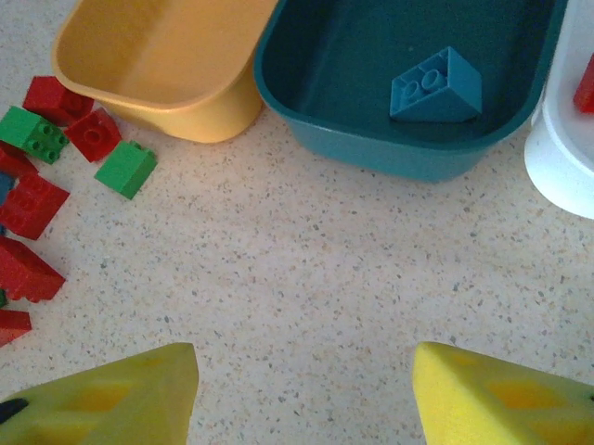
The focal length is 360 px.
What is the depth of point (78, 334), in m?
0.265
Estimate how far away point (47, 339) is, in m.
0.269
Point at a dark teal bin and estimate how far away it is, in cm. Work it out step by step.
Position in the image: (371, 148)
Endpoints: (259, 90), (541, 90)
Size in pixels = 541 − 259 = 282 px
Real size ≈ 15.3 cm
Distance from the camera = focal length × real size ÷ size in pixels = 360 × 15.3 ÷ 282 = 19.5 cm
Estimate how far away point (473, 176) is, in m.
0.245
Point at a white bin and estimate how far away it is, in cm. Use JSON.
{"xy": [557, 167], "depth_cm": 19.1}
